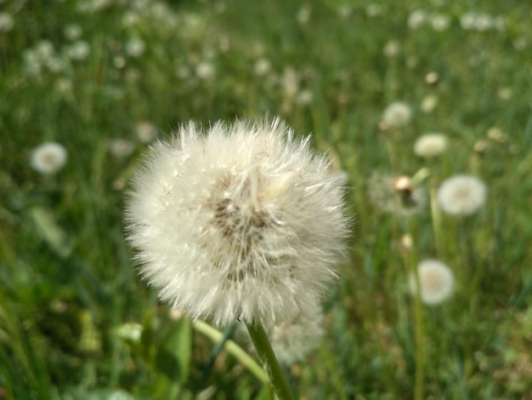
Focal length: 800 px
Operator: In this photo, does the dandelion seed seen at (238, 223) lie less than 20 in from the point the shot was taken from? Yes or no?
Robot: yes
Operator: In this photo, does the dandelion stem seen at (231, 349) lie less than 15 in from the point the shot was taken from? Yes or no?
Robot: yes
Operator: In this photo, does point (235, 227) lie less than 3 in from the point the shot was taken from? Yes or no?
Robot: no
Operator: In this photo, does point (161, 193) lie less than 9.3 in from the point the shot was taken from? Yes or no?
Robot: yes
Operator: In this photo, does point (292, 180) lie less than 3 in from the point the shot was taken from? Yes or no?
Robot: no
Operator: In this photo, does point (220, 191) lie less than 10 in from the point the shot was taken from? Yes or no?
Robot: yes
